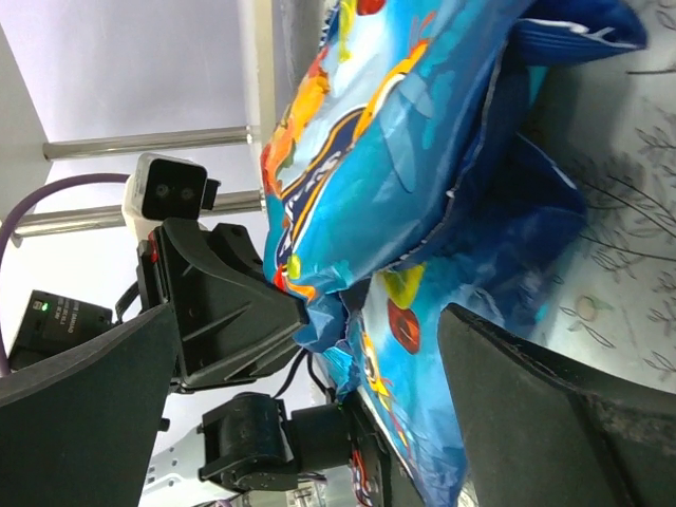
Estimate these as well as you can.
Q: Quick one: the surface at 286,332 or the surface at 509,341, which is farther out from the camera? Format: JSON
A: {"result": "surface at 286,332"}
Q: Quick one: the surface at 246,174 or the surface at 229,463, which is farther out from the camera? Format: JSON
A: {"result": "surface at 246,174"}
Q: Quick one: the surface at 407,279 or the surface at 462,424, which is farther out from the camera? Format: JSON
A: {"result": "surface at 407,279"}
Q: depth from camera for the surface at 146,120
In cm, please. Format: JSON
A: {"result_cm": 65.8}
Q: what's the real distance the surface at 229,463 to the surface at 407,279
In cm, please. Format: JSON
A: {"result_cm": 30.5}
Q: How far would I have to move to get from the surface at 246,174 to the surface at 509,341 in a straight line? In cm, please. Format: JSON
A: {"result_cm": 63.5}
